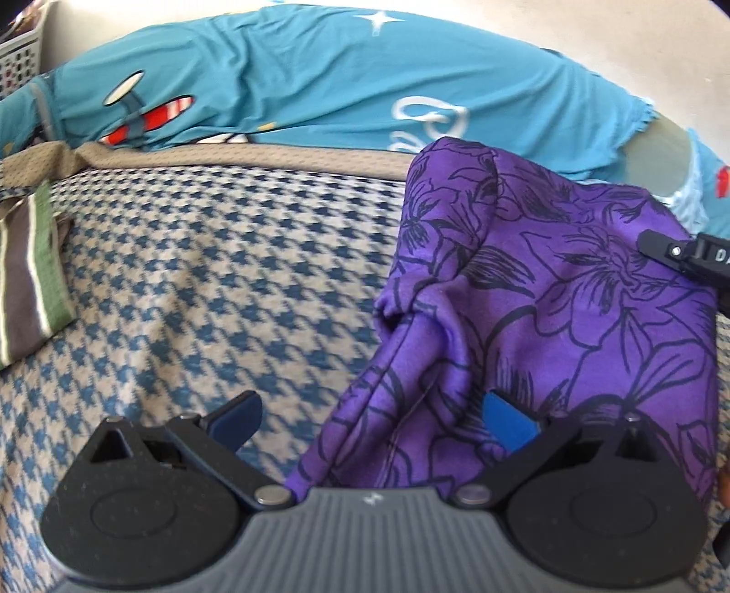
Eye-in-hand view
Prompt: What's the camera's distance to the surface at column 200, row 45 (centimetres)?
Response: 25.8

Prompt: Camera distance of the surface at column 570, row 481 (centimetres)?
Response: 5.8

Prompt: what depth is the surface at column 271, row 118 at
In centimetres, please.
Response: 31.4

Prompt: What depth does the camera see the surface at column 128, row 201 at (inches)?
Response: 10.2

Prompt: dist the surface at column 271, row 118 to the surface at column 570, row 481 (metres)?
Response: 0.388

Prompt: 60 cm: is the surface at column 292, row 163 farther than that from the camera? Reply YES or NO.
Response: NO

